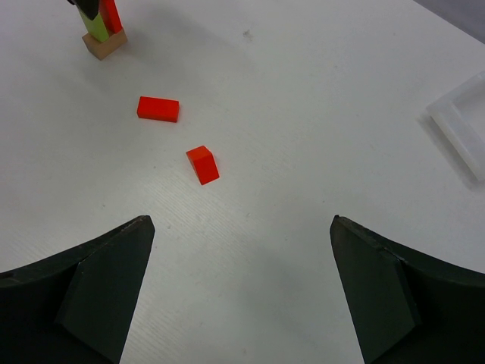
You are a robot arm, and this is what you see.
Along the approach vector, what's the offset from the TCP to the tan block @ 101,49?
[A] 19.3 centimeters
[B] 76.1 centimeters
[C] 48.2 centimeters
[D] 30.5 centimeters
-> [D]
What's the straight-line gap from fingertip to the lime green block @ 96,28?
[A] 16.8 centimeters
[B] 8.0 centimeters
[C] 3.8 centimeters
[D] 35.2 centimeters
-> [D]
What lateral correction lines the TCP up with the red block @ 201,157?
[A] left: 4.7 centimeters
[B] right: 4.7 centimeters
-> [A]
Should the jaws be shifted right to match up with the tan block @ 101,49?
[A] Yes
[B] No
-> [B]
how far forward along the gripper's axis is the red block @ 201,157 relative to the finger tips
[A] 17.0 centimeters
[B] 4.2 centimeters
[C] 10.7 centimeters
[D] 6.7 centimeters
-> [A]
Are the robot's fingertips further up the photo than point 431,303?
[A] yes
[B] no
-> [A]
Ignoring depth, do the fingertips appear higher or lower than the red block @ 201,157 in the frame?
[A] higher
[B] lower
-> [B]
